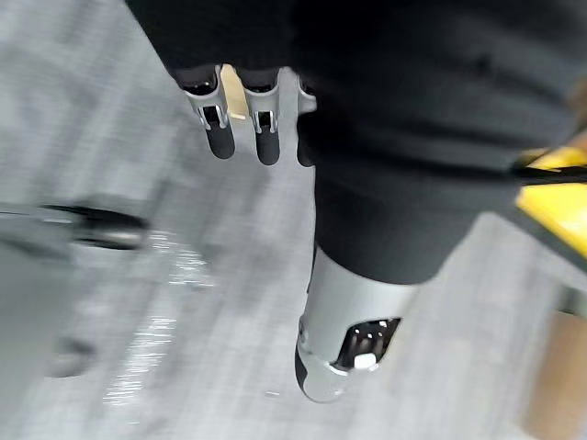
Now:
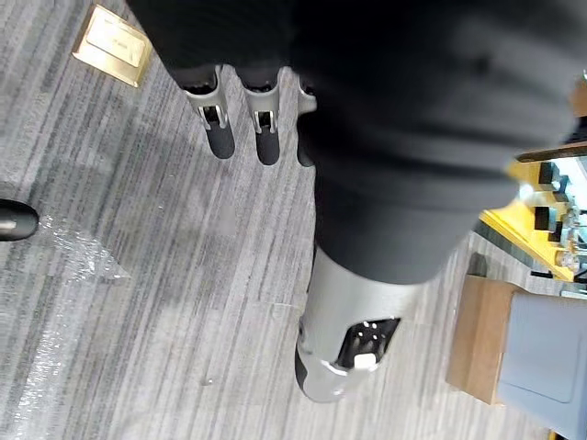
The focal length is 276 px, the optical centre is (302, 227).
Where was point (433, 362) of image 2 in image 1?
[509, 407]
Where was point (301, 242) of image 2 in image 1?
hidden
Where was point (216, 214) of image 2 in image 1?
[290, 233]
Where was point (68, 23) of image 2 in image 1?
hidden
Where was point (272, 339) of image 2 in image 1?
hidden
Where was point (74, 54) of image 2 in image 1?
hidden
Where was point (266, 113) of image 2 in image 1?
on the gripper
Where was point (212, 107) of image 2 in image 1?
on the gripper
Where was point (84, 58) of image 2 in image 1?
hidden
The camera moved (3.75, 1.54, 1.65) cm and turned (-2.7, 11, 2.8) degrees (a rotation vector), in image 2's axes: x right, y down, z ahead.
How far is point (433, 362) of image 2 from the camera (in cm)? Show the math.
Same point in image 1: (509, 407)
Lens distortion: small
With the camera's turn undone = (509, 407) rotated by (2.7, -11, -2.8) degrees = (439, 363)
Shift in x = 439 - 433 = 6 px, too small to triangulate
Depth by eye ~ 117.7 cm
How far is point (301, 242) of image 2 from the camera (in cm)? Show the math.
Same point in image 1: hidden, so can't triangulate
Depth by eye ~ 71.7 cm
